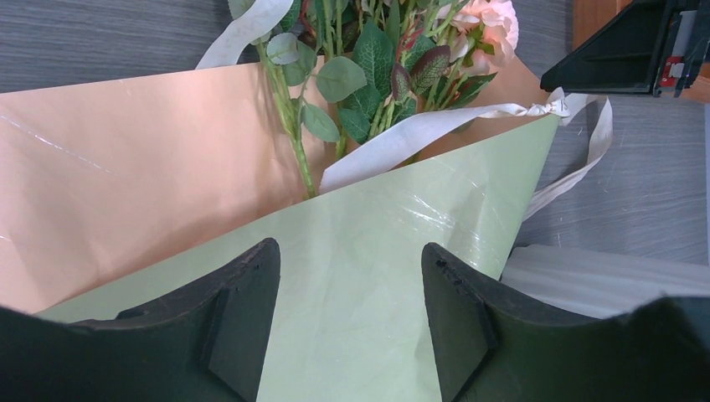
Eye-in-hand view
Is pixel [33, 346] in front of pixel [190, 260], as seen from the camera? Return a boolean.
true
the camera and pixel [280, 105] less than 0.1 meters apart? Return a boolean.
false
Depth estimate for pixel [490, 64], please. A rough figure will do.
0.33 meters
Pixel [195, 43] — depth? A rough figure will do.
0.25 meters
